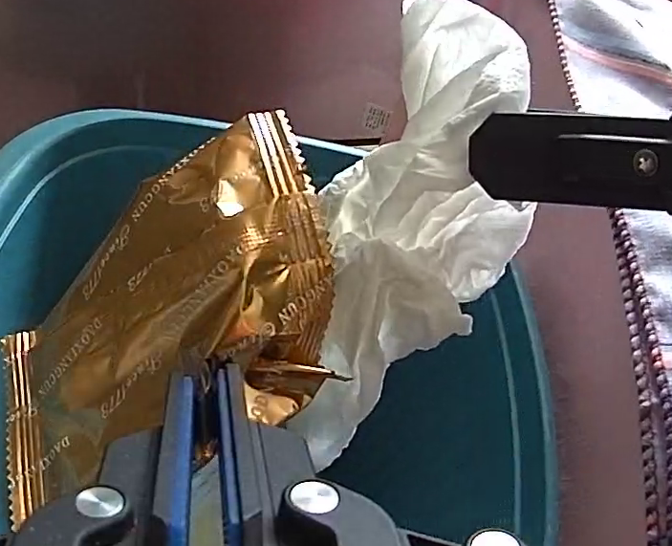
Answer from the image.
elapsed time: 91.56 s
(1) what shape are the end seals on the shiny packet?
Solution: ridged strips with zigzag edges
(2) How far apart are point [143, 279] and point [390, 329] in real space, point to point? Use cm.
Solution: 6.1
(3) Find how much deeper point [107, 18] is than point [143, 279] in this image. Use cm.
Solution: 26.1
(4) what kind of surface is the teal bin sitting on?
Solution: a plain reddish-brown surface
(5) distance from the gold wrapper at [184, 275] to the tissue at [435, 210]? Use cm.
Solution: 6.1
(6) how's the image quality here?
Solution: It's a bit soft and grainy, but bright enough to make out the main objects.
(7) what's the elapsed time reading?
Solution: 91.56 s
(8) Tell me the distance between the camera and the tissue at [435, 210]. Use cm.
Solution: 13.6
